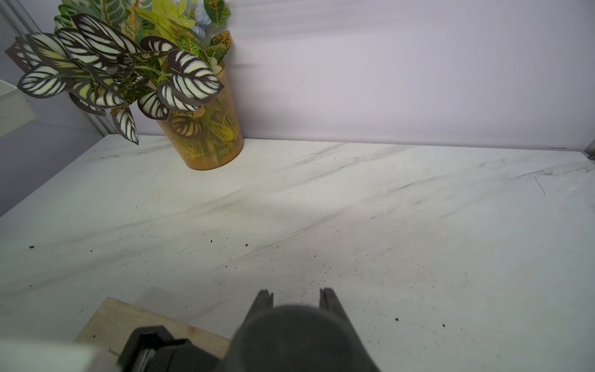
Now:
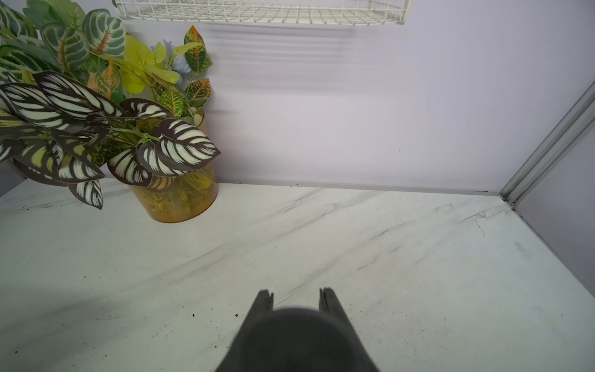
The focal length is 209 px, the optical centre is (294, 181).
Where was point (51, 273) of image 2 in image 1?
[115, 202]
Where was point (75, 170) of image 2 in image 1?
[107, 99]
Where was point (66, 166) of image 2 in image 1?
[101, 97]
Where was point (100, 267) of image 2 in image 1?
[147, 200]
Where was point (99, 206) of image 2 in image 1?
[137, 142]
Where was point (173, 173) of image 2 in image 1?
[186, 109]
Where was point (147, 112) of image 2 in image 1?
[162, 50]
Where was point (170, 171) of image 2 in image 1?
[183, 106]
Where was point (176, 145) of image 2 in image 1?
[185, 79]
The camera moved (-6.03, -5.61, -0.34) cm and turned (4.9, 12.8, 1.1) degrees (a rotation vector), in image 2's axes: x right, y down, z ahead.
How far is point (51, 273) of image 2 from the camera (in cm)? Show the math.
Same point in image 1: (115, 202)
Lens distortion: small
Without the rotation = (115, 202) rotated by (-4.9, -12.8, -1.1) degrees = (9, 234)
Parallax in x = 9 - 51 = -42 px
Pixels from centre = 9 - 294 = -285 px
Depth = (focal length * move right - pixels from centre * move ahead) / parallax = (209 * (-6.03) - (-285) * (-0.34)) / (-42) = (-1260.27 - 96.9) / (-42) = -1357.17 / (-42) = 32.3 cm
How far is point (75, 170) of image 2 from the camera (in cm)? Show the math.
Same point in image 1: (107, 99)
Lens distortion: small
Without the rotation = (107, 99) rotated by (-4.9, -12.8, -1.1) degrees = (7, 104)
Parallax in x = 7 - 75 = -68 px
Pixels from centre = 7 - 294 = -287 px
Depth = (focal length * move right - pixels from centre * move ahead) / parallax = (209 * (-6.03) - (-287) * (-0.34)) / (-68) = (-1260.27 - 97.58) / (-68) = -1357.85 / (-68) = 20.0 cm
